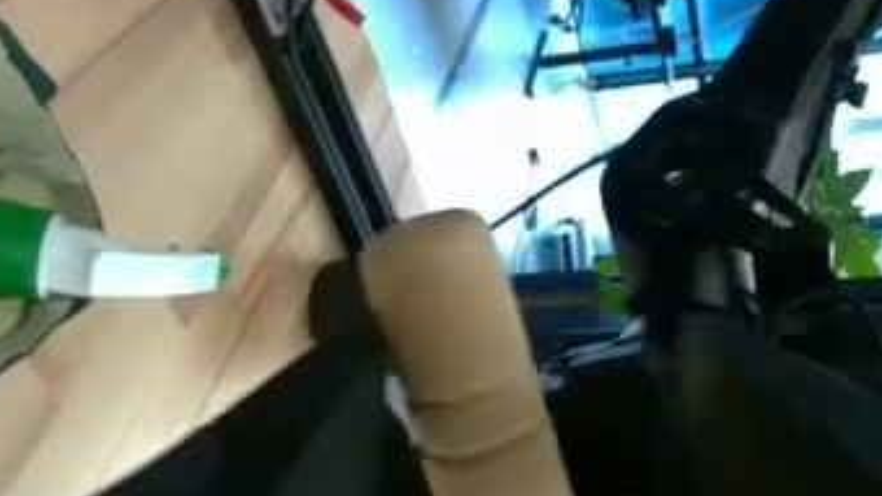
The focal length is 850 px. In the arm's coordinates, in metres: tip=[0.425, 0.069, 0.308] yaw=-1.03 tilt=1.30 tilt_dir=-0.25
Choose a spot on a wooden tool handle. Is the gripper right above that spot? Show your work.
Wooden tool handle: at (463, 414)
Where the gripper would land: left of the image
Offset right in the image ~ -0.008 m, ignoring height (the point only appears right of the landing spot because of the viewpoint)
Offset up in the image ~ -0.007 m
Image right, in the arm's axes = (cos(yaw), sin(yaw)) = (cos(-1.03), sin(-1.03)) = (0.515, -0.857)
Image up, in the arm's axes = (-sin(yaw), cos(yaw)) = (0.857, 0.515)
Move = offset right * image right + offset up * image up = -0.008 * (0.515, -0.857) + (-0.007) * (0.857, 0.515) = (-0.010, 0.003) m
Goal = tip + move = (0.425, 0.069) + (-0.010, 0.003) = (0.415, 0.072) m
Length of the move = sqrt((-0.010)**2 + 0.003**2) = 0.010 m
Lined up (within 0.02 m)? 0.010 < 0.02, so yes
